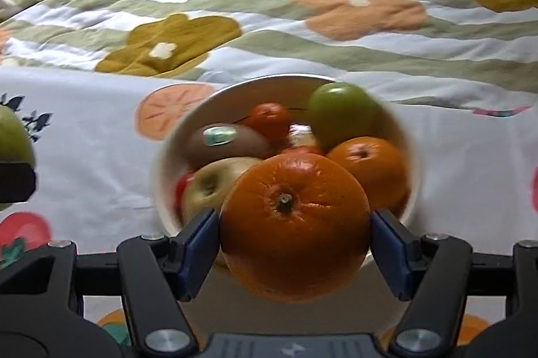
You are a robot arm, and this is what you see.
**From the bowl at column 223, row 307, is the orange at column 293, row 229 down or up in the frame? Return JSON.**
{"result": "up"}

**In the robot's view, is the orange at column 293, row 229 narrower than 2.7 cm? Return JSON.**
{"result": false}

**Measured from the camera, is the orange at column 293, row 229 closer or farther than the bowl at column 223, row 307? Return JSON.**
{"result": "closer"}

